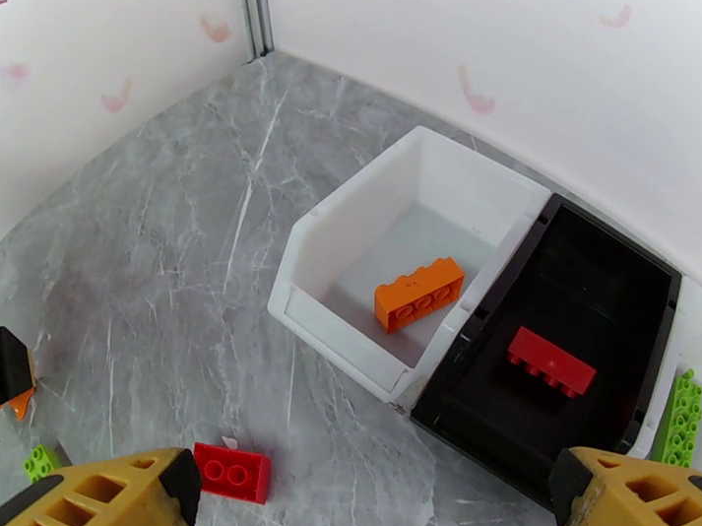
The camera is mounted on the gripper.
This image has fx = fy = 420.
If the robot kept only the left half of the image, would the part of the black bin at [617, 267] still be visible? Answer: no
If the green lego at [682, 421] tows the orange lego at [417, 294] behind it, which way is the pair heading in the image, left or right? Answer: right
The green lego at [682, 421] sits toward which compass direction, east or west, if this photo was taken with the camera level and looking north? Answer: east
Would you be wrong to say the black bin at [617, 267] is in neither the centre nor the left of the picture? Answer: no
